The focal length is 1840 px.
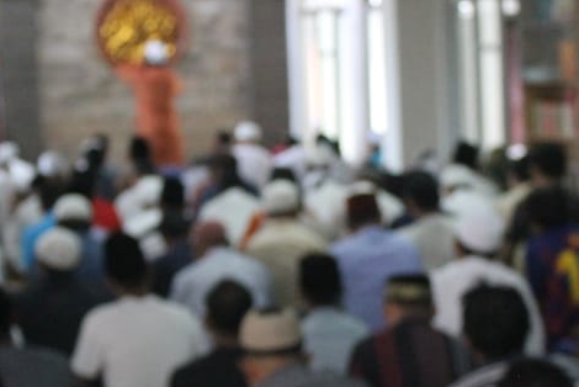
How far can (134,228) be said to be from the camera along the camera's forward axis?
30.2ft

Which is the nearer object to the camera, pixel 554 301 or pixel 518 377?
pixel 518 377

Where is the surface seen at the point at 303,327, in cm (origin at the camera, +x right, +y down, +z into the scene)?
(5, 45, 623)

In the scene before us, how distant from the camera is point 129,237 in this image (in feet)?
21.4

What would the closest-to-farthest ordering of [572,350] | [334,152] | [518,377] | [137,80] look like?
[518,377] → [572,350] → [334,152] → [137,80]

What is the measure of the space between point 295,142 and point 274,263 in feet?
21.1

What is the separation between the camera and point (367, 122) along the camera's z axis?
55.1 feet

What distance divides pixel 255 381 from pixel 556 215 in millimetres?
2537

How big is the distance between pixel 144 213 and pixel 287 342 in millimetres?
4629

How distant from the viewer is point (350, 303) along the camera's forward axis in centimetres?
751

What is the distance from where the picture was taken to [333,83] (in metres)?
18.1

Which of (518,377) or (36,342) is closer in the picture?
(518,377)

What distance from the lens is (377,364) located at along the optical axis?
5.68 metres

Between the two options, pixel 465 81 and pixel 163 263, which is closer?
pixel 163 263

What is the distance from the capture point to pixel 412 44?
14281mm

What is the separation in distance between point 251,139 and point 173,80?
250 cm

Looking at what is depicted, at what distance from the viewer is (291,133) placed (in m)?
18.9

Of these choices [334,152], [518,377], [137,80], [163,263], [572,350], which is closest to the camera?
[518,377]

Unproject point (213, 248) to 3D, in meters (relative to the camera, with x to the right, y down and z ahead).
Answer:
(-0.32, 0.23, 7.82)

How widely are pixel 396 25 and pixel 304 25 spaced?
14.7 ft

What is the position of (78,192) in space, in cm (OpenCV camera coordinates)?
(-114, 0, 993)

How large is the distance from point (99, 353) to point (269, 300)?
4.70ft

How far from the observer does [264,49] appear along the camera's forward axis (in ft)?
62.1
